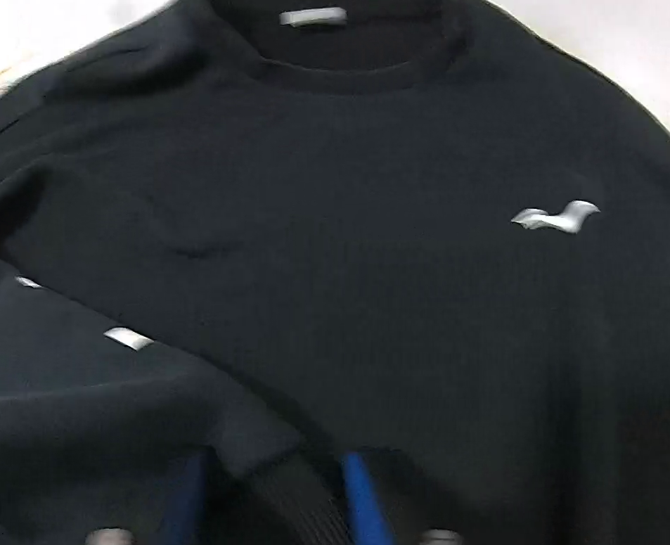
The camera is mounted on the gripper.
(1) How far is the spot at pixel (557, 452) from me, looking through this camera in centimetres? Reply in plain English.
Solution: It's about 11.1 centimeters away.
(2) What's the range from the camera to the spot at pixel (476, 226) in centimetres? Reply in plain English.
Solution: 16.7 centimeters from the camera.
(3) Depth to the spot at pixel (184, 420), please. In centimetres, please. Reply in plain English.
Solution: It's 10.6 centimeters away.
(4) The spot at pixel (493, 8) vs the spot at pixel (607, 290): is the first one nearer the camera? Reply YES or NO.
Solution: NO
